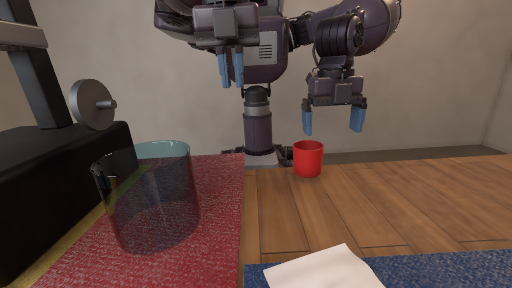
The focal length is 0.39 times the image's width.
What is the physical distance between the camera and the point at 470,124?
2.520 m

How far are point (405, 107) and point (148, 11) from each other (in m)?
2.913

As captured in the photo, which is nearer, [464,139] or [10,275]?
[10,275]

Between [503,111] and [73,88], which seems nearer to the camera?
[73,88]

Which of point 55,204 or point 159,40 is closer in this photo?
point 55,204

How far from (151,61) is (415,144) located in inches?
125.38

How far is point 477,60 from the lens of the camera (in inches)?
89.40

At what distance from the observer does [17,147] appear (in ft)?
1.549

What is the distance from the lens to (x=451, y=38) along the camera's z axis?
219.1cm

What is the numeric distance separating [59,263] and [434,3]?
313.9 cm

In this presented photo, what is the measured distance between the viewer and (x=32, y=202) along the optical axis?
386 mm

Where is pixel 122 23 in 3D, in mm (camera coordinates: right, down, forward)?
(-1311, -1183, 2080)

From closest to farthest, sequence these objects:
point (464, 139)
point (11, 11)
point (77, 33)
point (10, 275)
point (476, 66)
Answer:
point (10, 275)
point (11, 11)
point (77, 33)
point (476, 66)
point (464, 139)

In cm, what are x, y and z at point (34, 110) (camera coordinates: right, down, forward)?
(-61.6, -9.3, 59.0)

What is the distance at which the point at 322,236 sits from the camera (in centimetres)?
41.6

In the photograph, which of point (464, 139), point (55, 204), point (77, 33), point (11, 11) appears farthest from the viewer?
point (464, 139)

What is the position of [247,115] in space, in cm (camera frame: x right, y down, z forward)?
(-4.5, -15.2, 112.8)

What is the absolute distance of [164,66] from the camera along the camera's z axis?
2224 millimetres

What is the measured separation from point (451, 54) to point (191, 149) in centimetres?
303.9

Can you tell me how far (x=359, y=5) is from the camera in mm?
404

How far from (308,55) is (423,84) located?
1.339m

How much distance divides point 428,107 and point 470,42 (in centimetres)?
72.3

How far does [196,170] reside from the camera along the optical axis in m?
0.706
